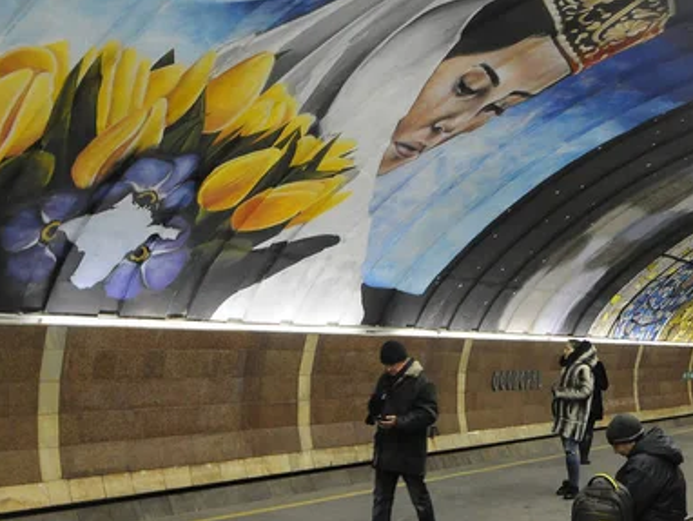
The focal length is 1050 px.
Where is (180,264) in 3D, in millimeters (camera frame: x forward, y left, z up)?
(11416, 1792, -42)

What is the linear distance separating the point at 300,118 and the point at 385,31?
4.08 ft

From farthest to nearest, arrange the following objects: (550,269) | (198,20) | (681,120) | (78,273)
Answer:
(550,269)
(681,120)
(78,273)
(198,20)

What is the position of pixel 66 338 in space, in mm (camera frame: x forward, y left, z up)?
(10282, 2727, -762)

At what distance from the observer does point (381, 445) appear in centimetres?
798

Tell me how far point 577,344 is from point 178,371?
4441 mm

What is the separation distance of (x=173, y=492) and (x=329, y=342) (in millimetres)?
3588

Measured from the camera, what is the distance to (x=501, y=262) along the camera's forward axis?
17.6m

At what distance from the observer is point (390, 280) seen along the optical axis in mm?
15209

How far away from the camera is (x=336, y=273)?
13899mm

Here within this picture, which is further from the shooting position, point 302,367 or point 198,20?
point 302,367

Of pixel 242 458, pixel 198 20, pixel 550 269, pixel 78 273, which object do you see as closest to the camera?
pixel 198 20

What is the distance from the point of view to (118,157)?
965cm

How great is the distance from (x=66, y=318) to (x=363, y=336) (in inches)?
207

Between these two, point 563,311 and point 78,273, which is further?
point 563,311

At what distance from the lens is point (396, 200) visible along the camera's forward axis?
1373cm

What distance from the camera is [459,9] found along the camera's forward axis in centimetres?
1070

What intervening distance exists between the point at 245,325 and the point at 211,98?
140 inches

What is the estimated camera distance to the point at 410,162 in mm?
13154

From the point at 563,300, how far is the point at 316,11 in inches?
505

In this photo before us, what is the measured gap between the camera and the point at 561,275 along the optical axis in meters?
20.0

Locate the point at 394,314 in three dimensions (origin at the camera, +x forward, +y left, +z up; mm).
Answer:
(15614, -717, -812)

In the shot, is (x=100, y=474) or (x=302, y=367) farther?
(x=302, y=367)
